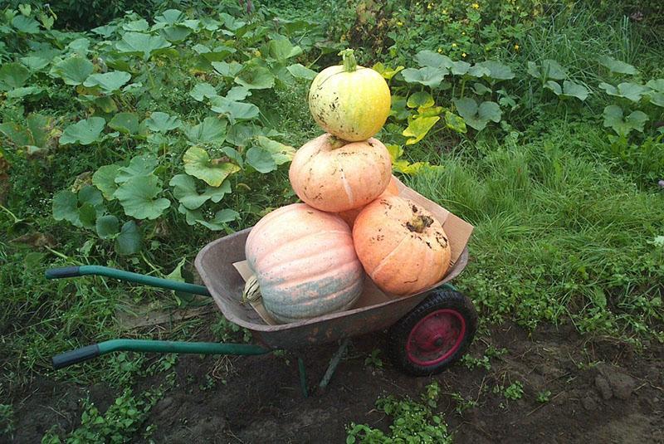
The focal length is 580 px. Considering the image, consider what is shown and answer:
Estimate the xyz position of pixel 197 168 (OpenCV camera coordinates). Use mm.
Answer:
(-771, -310, 3344)

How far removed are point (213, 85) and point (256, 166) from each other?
1.36 meters

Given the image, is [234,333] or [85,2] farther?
[85,2]

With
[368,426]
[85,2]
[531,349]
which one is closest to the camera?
[368,426]

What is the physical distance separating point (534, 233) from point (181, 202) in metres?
2.07

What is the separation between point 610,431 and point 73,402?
7.90 ft

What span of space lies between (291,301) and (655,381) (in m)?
1.79

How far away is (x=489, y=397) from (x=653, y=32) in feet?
12.7

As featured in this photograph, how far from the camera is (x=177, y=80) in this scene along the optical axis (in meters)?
4.43

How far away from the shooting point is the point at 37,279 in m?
3.21

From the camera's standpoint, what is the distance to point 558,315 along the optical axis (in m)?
3.02

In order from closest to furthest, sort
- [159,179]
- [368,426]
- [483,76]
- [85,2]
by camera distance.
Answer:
1. [368,426]
2. [159,179]
3. [483,76]
4. [85,2]

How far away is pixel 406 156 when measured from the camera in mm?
4191

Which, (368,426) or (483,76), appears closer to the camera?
(368,426)

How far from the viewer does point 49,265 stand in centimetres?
330

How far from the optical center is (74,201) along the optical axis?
10.9 ft

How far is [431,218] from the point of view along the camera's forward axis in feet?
7.68

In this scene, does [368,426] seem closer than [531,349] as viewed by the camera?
Yes

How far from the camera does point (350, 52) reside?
89.5 inches

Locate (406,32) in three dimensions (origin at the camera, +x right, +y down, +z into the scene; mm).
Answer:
(609, -1552, 4770)

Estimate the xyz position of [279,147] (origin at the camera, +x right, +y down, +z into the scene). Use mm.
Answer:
(-334, -473, 3684)

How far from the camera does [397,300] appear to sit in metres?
2.19

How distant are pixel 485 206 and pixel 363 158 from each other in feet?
5.33
